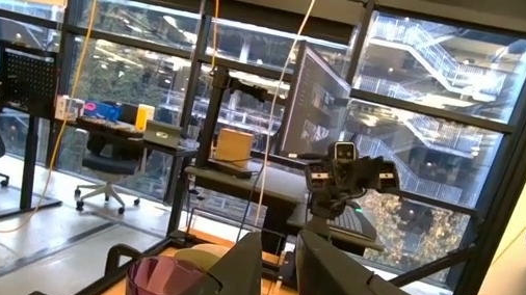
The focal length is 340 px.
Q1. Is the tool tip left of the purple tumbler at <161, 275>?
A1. No.

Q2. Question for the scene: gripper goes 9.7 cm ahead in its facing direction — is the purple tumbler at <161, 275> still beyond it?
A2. Yes.

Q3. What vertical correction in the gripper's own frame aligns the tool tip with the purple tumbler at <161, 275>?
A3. 17.5 cm down.

